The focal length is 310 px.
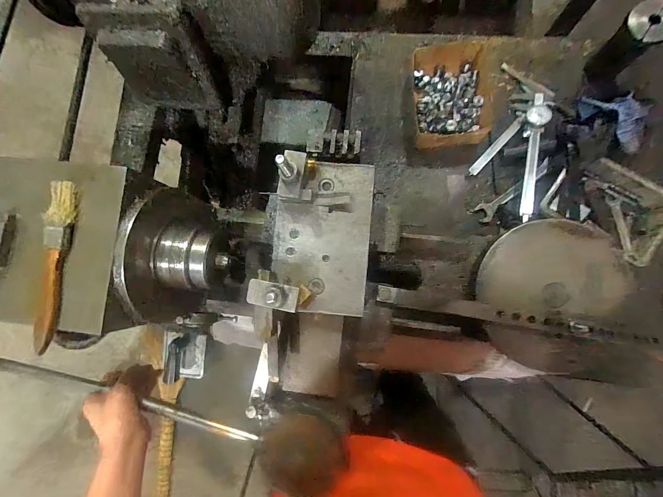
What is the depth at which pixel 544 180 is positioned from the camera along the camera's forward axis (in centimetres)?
52.9

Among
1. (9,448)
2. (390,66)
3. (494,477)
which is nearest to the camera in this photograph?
(390,66)

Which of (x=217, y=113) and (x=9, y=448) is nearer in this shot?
(x=217, y=113)

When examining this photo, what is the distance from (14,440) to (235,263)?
5.818 feet

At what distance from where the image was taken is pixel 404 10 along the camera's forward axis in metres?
1.064

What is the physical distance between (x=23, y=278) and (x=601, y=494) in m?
0.863

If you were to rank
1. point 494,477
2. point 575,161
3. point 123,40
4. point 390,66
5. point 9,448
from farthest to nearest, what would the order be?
point 9,448
point 494,477
point 390,66
point 575,161
point 123,40

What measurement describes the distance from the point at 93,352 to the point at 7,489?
0.798m

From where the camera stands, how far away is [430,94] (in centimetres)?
54.4

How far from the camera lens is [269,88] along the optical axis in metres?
1.066

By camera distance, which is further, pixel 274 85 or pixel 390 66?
pixel 274 85

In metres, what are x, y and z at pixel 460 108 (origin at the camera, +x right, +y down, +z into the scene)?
(0.218, -0.236, 0.522)

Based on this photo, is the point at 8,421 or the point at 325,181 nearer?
the point at 325,181

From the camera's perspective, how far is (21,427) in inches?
55.35

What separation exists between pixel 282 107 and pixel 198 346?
65.1cm

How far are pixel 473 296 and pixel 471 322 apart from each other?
0.111 feet

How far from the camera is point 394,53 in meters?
0.580

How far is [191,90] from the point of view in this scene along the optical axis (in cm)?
42.8

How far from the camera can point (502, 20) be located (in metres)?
1.017

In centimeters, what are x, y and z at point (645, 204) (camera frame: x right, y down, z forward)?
(50.3, -7.0, 49.5)

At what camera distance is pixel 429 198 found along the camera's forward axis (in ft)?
1.812

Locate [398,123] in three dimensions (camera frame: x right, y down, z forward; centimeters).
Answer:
(12.4, -23.3, 57.7)

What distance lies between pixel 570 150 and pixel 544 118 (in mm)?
73
